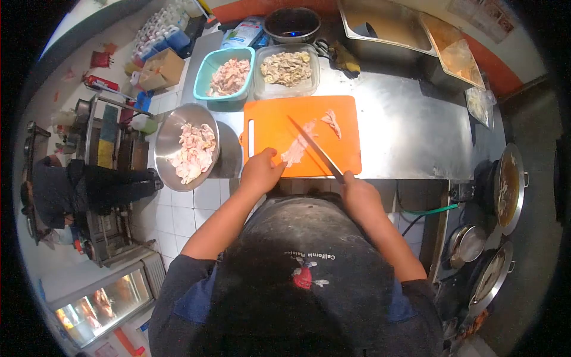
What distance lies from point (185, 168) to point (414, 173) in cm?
72.8

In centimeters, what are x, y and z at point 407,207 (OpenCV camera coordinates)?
(93.6, 22.5, 124.2)

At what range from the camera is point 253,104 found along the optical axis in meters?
0.538

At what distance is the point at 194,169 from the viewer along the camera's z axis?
522 millimetres

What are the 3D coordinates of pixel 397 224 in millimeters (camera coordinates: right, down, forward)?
(853, 360, 1246)

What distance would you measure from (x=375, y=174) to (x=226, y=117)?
20.36 inches

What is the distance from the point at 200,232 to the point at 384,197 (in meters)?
1.270

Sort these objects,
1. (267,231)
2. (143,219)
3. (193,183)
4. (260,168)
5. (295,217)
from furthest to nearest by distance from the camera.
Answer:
(143,219)
(193,183)
(260,168)
(295,217)
(267,231)

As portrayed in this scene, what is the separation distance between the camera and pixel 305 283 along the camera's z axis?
0.693ft

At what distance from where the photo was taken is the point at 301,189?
1.348 metres

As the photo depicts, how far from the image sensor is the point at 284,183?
4.393ft

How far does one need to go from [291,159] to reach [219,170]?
24.7cm

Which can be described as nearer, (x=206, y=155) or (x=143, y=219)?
(x=206, y=155)

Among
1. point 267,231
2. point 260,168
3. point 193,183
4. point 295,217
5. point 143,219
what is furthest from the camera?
point 143,219

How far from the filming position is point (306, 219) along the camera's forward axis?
0.350m

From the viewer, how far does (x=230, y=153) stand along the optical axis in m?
0.559

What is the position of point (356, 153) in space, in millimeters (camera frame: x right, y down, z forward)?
(192, -76, 505)

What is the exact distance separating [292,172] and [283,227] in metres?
0.222

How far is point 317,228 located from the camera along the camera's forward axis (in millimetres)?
316

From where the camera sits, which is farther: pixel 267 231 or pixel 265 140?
pixel 265 140

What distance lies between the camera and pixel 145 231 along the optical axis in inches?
59.92

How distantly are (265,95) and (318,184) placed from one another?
0.889m
